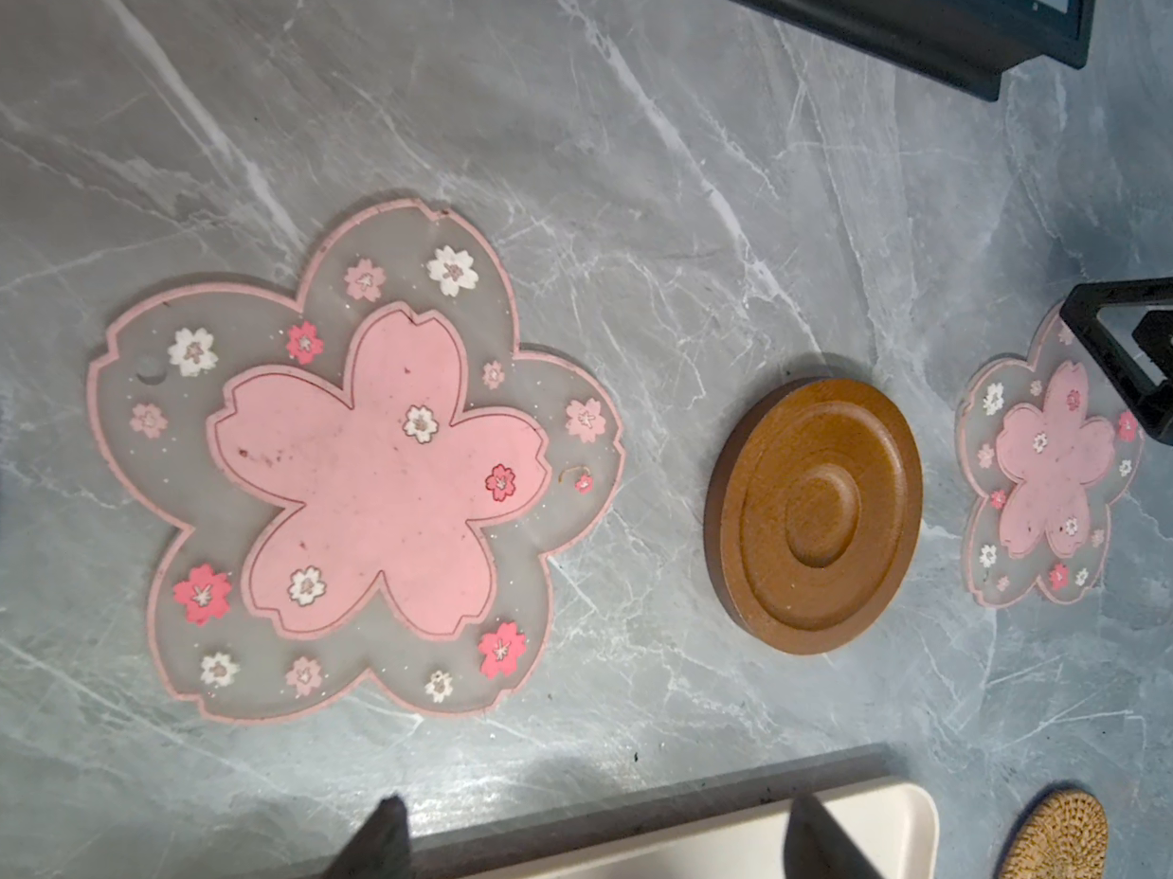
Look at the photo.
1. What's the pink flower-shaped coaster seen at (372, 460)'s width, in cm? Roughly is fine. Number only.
14
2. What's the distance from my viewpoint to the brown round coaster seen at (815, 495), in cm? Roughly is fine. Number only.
27
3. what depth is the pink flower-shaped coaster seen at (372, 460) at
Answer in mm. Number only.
197
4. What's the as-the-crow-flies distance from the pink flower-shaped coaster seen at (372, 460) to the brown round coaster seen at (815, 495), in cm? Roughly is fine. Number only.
18
